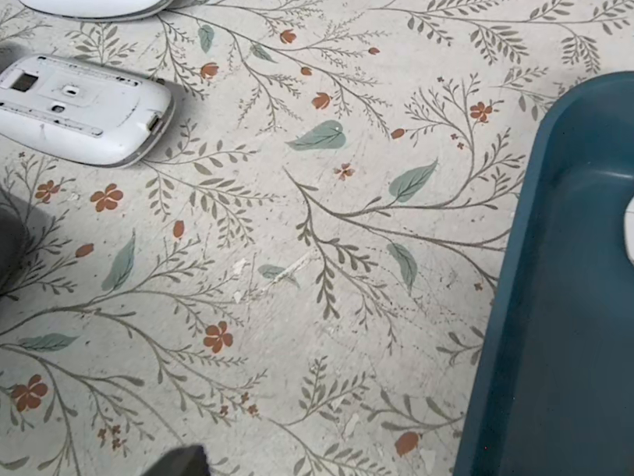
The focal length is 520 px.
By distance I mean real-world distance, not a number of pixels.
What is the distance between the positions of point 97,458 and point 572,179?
258mm

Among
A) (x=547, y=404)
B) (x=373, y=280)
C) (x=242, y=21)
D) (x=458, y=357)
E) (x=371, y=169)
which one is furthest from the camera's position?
(x=242, y=21)

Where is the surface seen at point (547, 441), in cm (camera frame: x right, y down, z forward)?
(10.0, 8.2, 22.1)

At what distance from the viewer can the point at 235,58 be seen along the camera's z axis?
347mm

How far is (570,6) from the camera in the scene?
310 mm

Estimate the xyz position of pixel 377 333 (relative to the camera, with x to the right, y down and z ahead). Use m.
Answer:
(0.031, 0.043, 0.261)

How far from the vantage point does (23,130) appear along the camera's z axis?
32.8 cm

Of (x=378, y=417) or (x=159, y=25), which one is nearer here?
(x=378, y=417)

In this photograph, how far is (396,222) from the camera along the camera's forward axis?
0.28 metres

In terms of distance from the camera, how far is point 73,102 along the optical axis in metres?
0.32

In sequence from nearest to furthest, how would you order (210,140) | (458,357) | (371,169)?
(458,357), (371,169), (210,140)

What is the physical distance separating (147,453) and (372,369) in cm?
10.4

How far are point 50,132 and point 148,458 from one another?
0.17 meters

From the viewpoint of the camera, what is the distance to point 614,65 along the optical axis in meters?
0.29

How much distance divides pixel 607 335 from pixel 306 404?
0.470 ft

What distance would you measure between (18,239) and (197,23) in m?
0.16

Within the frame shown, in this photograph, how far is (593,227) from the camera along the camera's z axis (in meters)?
0.25

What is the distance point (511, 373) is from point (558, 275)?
0.05 meters

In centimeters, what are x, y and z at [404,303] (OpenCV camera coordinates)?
(4.5, 3.0, 26.3)

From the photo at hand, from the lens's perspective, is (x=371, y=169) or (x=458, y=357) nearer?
(x=458, y=357)

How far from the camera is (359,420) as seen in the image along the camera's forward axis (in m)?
0.25

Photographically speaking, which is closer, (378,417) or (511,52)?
(378,417)

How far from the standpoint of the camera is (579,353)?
23.0 cm
